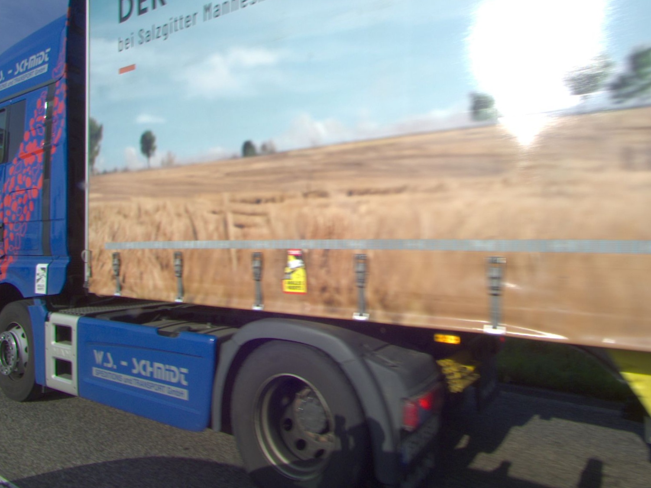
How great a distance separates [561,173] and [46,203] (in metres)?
4.26

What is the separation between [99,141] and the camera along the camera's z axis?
3393mm

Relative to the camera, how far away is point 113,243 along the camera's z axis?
335 cm

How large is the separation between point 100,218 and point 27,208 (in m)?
1.44

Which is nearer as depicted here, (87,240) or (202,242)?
(202,242)

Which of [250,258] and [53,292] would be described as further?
[53,292]

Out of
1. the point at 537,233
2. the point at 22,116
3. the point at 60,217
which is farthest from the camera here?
the point at 22,116

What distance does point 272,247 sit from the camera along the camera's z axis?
2.39 meters

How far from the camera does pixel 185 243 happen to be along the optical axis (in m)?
2.80

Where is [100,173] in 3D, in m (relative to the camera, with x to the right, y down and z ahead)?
(-1.74, -0.52, 3.41)

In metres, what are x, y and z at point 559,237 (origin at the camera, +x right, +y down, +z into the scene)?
(1.15, -0.03, 2.03)

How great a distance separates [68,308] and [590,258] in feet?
13.7

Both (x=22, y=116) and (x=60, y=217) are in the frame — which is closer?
(x=60, y=217)

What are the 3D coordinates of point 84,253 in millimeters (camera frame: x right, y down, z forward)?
(-2290, 90, 4184)

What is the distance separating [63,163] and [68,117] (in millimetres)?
407

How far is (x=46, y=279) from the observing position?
4012 mm

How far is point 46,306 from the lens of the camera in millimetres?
4153

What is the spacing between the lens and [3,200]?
4.51 metres

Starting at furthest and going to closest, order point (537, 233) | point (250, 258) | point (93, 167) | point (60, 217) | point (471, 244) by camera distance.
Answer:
1. point (60, 217)
2. point (93, 167)
3. point (250, 258)
4. point (537, 233)
5. point (471, 244)

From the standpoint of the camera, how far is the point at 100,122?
340 cm

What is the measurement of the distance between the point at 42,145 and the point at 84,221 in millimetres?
791

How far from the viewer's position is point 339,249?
2160 mm

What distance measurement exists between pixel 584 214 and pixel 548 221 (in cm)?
23
